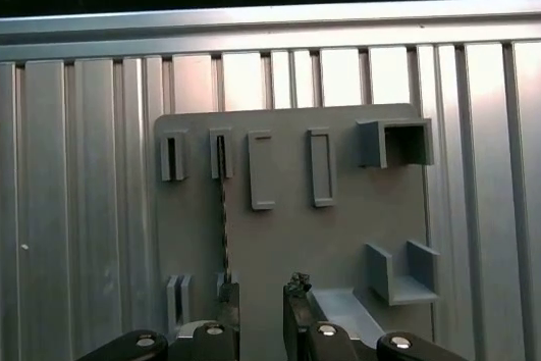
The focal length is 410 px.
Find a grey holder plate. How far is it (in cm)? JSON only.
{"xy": [309, 211], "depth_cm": 31.3}
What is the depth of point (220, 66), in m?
0.33
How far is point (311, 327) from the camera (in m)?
0.12
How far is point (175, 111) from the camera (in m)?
0.32
